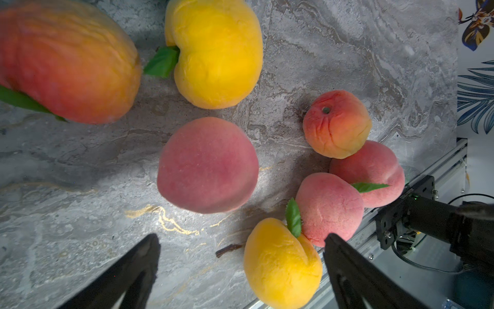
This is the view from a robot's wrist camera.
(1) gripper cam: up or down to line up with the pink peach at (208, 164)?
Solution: up
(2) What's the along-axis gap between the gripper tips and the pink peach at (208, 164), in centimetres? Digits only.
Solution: 3.2
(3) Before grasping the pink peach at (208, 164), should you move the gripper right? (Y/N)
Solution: N
